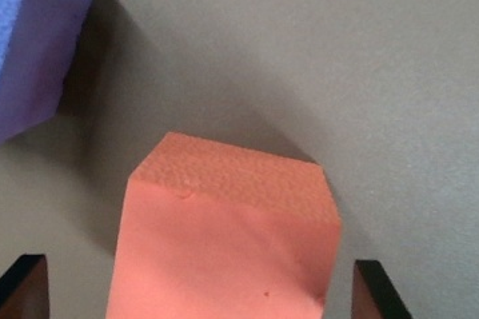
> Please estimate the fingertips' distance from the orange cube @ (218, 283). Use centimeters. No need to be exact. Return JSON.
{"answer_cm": 2}
